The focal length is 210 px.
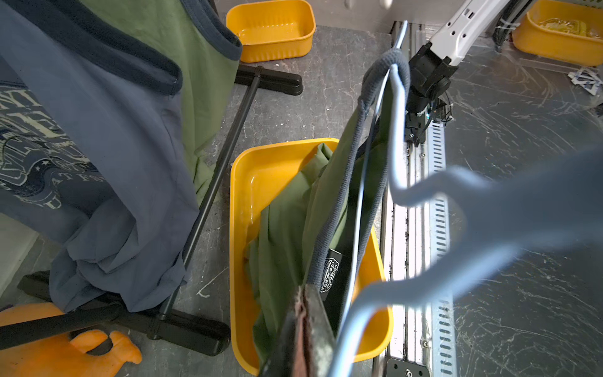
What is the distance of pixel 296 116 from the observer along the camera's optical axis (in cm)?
54.3

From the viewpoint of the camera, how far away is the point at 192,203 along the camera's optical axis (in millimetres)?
375

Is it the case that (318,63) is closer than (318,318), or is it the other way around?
(318,318)

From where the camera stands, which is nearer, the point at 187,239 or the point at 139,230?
the point at 139,230

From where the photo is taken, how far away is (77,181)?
1.070ft

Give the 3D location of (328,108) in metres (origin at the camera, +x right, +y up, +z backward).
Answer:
(0.072, 0.175, -0.551)

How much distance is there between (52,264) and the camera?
363 millimetres

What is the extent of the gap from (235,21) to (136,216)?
2.008ft

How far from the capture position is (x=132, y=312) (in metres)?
0.35

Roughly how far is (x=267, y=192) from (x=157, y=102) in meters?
0.27

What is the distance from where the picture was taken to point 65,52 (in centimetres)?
14.7

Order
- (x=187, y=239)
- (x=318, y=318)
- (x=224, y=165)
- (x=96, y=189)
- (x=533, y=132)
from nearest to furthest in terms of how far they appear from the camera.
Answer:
(x=318, y=318) < (x=96, y=189) < (x=187, y=239) < (x=224, y=165) < (x=533, y=132)

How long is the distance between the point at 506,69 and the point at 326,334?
2.758ft

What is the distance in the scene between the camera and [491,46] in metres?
0.62

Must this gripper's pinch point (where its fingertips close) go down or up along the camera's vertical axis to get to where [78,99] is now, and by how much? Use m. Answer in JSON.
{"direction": "up", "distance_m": 0.109}

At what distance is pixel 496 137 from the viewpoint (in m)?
0.51

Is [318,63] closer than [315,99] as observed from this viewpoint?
No

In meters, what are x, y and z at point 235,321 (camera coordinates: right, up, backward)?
(-0.097, -0.197, -0.314)

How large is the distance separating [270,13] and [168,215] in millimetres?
613

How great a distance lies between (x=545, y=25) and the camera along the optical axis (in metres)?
0.60

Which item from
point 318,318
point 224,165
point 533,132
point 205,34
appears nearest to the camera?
point 318,318

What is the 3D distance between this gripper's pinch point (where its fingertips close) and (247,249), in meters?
0.31

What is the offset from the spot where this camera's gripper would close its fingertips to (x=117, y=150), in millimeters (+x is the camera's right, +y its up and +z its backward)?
(-179, 78, -110)

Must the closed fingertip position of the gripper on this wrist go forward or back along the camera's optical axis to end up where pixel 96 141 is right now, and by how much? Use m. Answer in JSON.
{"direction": "forward", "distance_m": 0.091}

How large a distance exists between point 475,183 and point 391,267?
0.39 m

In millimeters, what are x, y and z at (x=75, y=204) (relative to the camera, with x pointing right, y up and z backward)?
(-364, -37, -340)

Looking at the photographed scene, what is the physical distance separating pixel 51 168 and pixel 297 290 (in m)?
0.41
